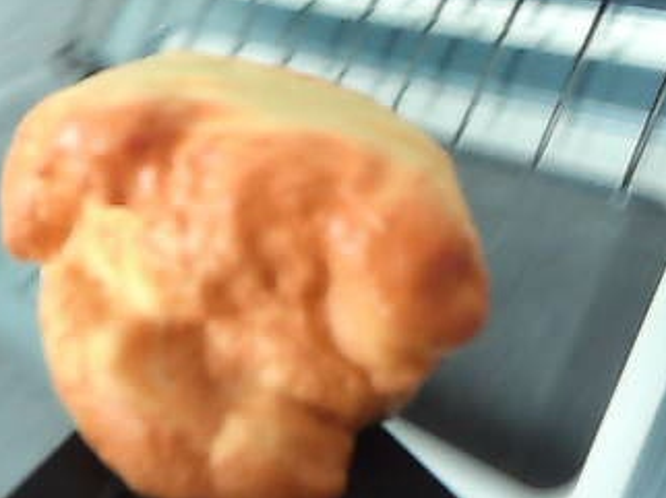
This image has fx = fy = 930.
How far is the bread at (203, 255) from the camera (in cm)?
8.7
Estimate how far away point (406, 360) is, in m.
0.08
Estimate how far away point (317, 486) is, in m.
0.08
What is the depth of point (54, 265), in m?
0.09
